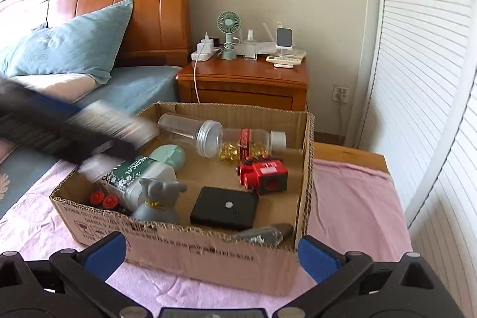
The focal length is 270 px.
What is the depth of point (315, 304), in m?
0.060
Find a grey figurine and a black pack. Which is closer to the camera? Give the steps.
Grey figurine: pixel (157, 202), depth ≈ 25.5 cm
Black pack: pixel (224, 208), depth ≈ 29.3 cm
Comparison: 25.5 < 29.3
Closer: grey figurine
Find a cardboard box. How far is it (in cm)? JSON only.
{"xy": [186, 251], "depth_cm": 21.6}
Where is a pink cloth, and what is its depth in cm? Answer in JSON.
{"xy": [359, 201], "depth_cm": 31.7}
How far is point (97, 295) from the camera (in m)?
0.062
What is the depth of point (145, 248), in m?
0.237
